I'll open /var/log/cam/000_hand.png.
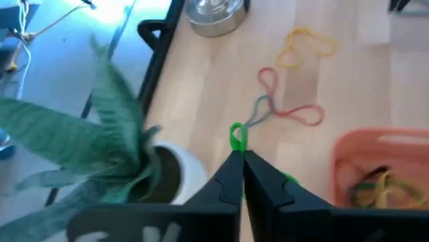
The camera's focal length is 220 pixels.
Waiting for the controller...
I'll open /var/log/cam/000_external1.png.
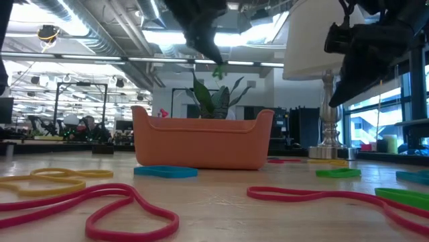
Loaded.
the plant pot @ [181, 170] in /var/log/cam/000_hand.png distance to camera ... 0.27 meters
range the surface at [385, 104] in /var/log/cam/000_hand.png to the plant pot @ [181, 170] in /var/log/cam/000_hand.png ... 0.29 meters
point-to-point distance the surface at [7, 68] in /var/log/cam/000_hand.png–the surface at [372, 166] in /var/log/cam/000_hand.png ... 0.87 meters
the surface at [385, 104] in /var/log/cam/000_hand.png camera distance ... 0.29 meters
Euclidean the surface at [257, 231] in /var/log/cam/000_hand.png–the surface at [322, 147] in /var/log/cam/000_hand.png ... 0.25 meters
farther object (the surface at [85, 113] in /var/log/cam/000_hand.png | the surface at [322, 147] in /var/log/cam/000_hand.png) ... The surface at [85, 113] in /var/log/cam/000_hand.png
